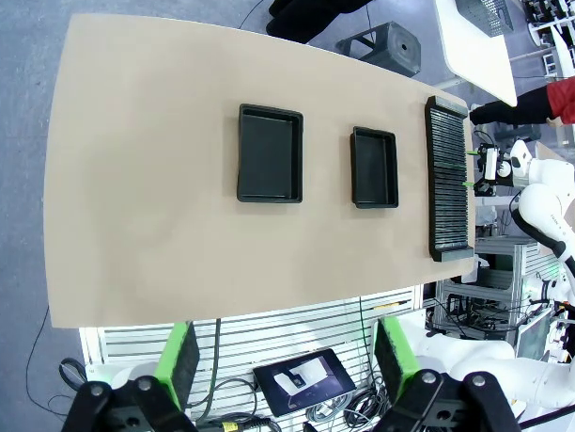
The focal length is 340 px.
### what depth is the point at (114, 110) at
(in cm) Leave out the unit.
53.6

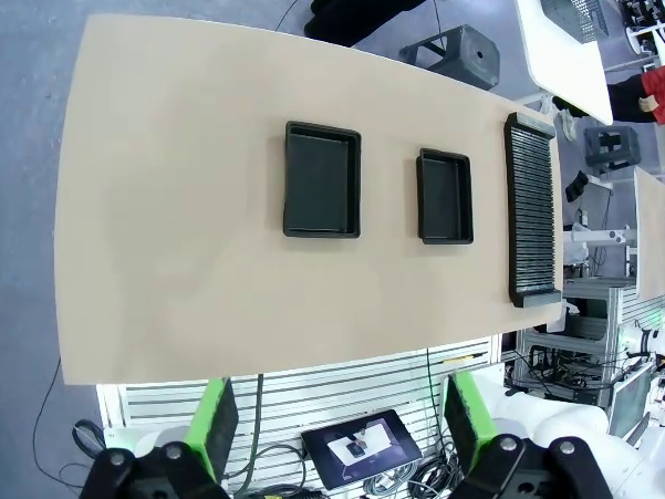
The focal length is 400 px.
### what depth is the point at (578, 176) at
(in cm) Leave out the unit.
250.8

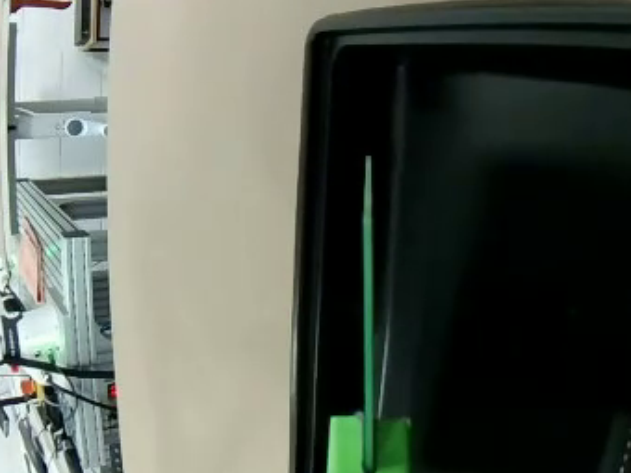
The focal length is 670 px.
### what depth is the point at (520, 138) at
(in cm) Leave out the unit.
17.2

